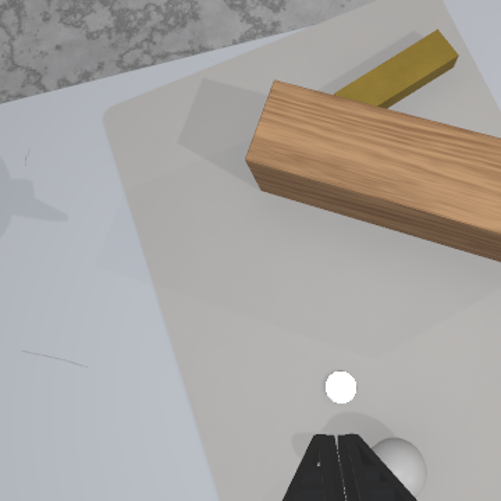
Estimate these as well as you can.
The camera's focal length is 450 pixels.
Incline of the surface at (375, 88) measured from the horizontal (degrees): 0
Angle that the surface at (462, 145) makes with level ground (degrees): 0
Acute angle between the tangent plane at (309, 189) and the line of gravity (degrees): 0
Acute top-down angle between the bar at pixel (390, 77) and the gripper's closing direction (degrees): 31
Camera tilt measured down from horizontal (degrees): 75
